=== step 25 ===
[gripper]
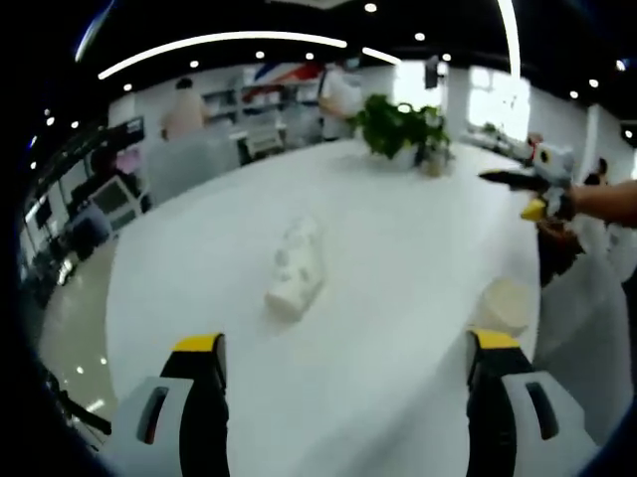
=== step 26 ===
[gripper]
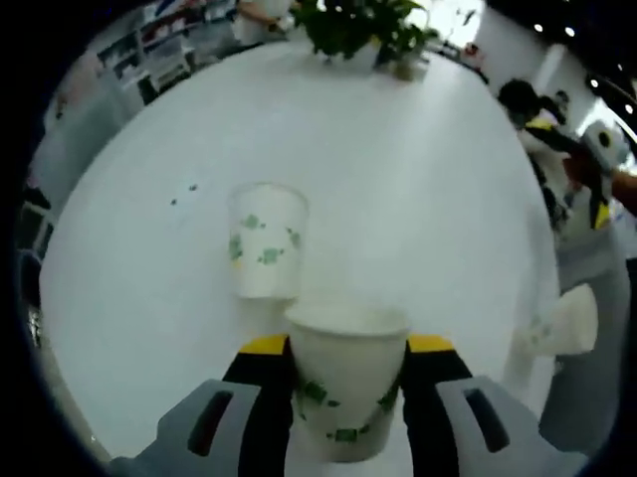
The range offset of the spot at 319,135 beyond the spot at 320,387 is 20.8 cm.
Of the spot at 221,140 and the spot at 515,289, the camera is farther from the spot at 221,140.
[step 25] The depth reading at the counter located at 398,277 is 34.2 cm.
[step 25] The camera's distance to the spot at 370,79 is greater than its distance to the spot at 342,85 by 344.7 cm.
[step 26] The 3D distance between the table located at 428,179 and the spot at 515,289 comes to 19.9 cm.
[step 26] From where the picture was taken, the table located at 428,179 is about 27.2 cm away.
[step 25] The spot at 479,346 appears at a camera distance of 7.7 cm.
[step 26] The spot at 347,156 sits 27.2 cm from the camera.
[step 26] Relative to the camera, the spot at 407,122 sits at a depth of 34.0 cm.
